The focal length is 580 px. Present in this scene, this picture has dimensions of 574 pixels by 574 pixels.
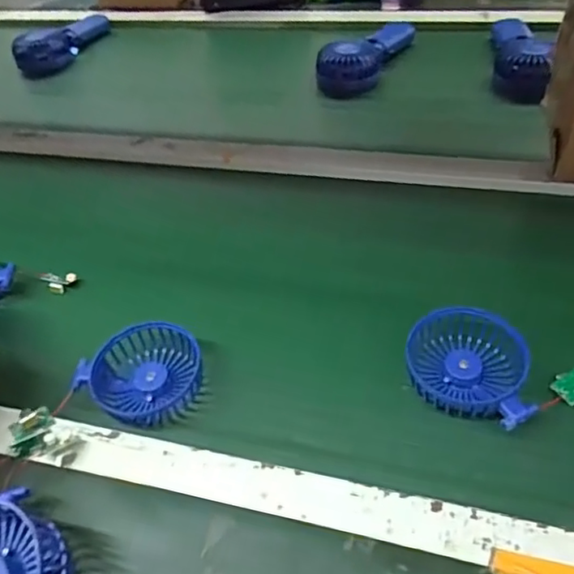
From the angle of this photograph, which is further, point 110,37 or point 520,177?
point 110,37

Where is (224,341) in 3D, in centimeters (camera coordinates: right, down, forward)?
(-9.3, 8.2, 87.0)

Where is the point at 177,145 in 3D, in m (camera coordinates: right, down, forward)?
(-0.132, -0.170, 0.701)

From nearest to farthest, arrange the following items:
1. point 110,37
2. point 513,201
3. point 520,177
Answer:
point 520,177, point 513,201, point 110,37

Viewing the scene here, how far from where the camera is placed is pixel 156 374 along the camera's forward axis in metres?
0.481

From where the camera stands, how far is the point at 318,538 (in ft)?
1.205

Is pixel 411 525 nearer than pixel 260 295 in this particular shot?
Yes

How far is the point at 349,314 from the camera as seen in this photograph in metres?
0.867

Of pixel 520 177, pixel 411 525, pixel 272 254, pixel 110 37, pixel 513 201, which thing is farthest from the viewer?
pixel 110 37

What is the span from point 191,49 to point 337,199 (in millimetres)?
419

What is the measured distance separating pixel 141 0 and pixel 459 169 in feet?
2.211

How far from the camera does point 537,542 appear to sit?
361mm

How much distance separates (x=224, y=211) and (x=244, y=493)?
49.1 cm

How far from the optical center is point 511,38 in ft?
2.486

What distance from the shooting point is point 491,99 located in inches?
29.09

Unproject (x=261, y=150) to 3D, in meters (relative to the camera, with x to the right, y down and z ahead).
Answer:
(-0.031, -0.165, 0.704)

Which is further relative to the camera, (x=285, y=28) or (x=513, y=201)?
(x=285, y=28)

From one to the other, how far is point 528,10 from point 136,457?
2.565 feet

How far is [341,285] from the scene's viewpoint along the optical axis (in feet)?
2.821

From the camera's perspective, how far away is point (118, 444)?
0.438 m

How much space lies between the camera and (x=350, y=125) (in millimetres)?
834

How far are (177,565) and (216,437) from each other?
51.2 centimetres
